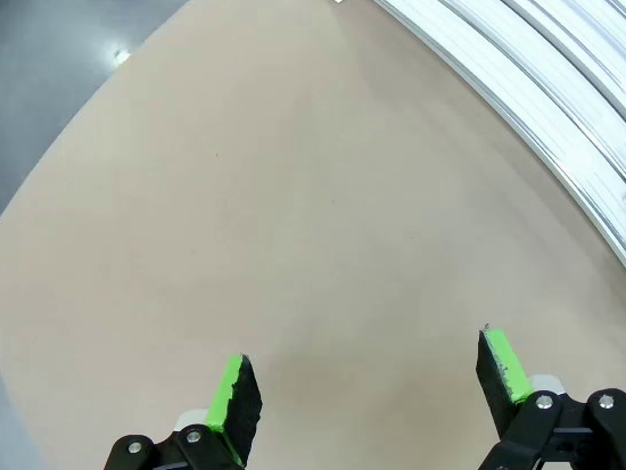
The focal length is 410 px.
What depth does the camera see the rack at 512,80 at? (in inches) 9.0
Camera-to-surface at 228,81 range? (in inches) 11.2
How far from the camera would you say the surface at 360,356 is? (in inches) 9.5
camera to the surface at 544,318 distance pls
(in inches) 8.5
In this picture, how far from the camera is the surface at 385,89? (in inches) 10.0
